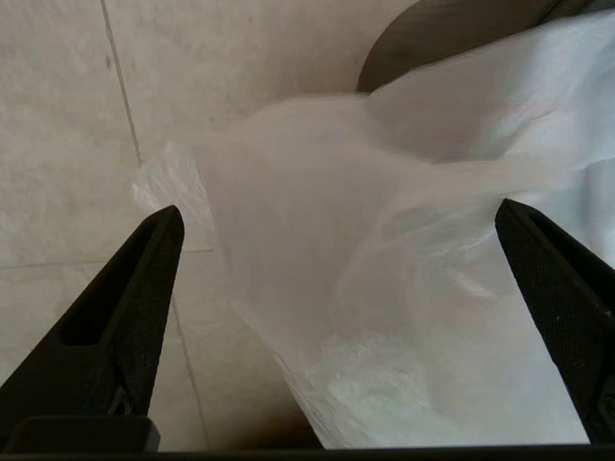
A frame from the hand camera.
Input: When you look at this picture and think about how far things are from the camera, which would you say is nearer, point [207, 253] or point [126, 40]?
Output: point [126, 40]
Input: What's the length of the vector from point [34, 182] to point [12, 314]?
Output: 176 mm
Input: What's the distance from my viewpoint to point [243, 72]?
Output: 391 mm
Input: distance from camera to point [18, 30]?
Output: 353 mm
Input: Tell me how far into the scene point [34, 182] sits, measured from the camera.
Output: 412 mm
